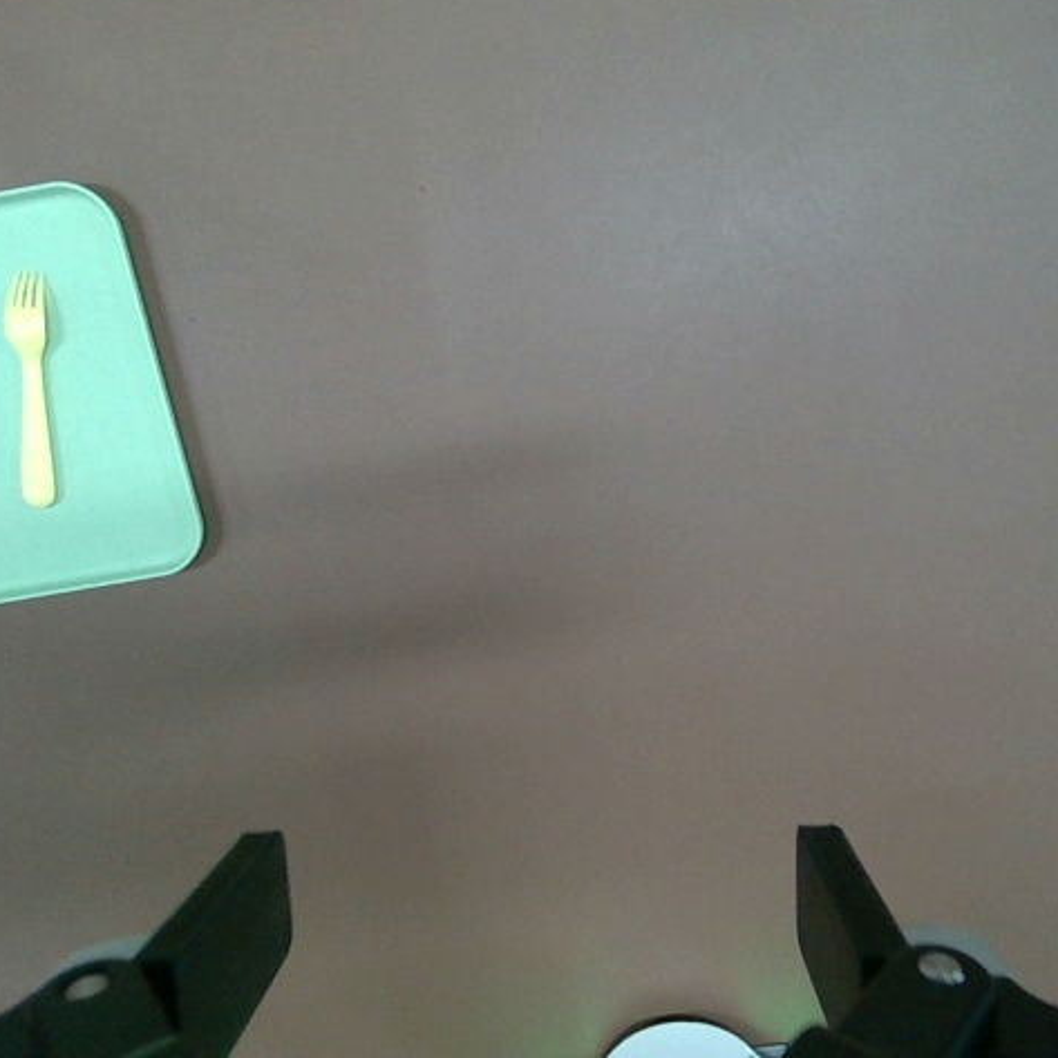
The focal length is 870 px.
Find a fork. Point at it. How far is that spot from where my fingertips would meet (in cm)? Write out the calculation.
Where the fingertips would meet: at (543, 839), depth: about 16.4 cm
Fork: at (25, 325), depth: about 56.9 cm
Forward = object depth - fingertip depth = 56.9 - 16.4 = 40.5 cm
Right of the fingertips: about -37.1 cm
Down from the fingertips: about -19.2 cm
Distance = sqrt(forward^2 + right^2 + down^2) = sqrt(40.5^2 + (-37.1)^2 + (-19.2)^2) = 58.2 cm
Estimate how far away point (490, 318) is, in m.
0.577
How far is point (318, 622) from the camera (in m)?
0.626
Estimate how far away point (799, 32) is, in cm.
53.7
